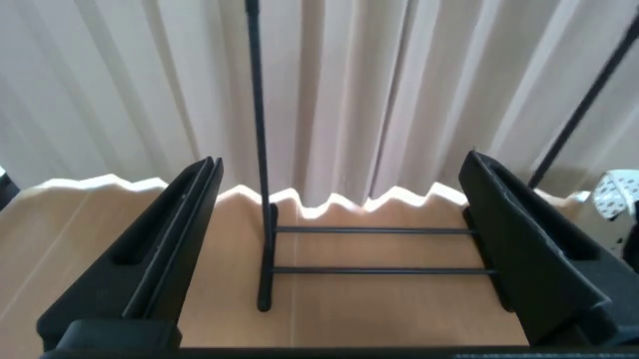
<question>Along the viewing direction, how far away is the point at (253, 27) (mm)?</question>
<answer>626 millimetres</answer>
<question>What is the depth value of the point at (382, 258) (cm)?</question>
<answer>112.8 centimetres</answer>
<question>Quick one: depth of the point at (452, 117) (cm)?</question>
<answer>104.2 centimetres</answer>
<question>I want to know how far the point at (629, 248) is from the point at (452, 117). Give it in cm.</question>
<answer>55.9 centimetres</answer>
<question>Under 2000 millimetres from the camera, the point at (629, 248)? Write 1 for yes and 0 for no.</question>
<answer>1</answer>
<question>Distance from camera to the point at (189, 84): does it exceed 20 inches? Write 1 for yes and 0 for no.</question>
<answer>1</answer>
